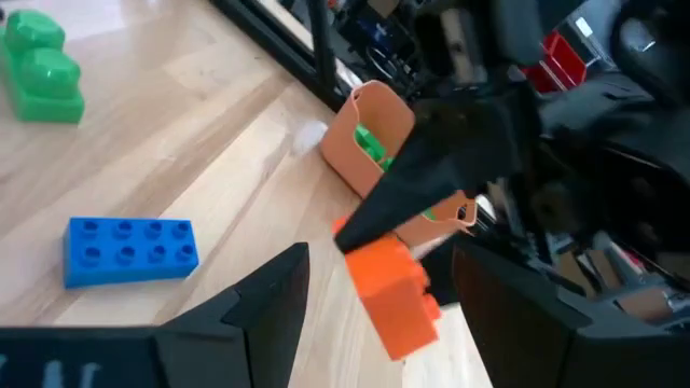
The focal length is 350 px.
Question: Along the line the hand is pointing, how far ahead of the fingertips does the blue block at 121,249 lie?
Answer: Along the tool axis, the blue block at 121,249 sits beyond the tool tip by 7 centimetres.

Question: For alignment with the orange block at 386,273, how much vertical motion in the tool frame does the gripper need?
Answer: Measured in the wrist cam image, the orange block at 386,273's vertical distance from the end effector's aim line is 1 centimetre down.

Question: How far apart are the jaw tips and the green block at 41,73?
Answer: Measured at the fingertips, my distance to the green block at 41,73 is 23 centimetres.

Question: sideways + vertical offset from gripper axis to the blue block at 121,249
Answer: The in-plane displacement from the gripper axis to the blue block at 121,249 amounts to 13 centimetres to the left and 4 centimetres down.

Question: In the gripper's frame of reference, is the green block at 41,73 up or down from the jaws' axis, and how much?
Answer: The up/down move of the end effector in its own frame that lines it up with the green block at 41,73 is 5 centimetres up.

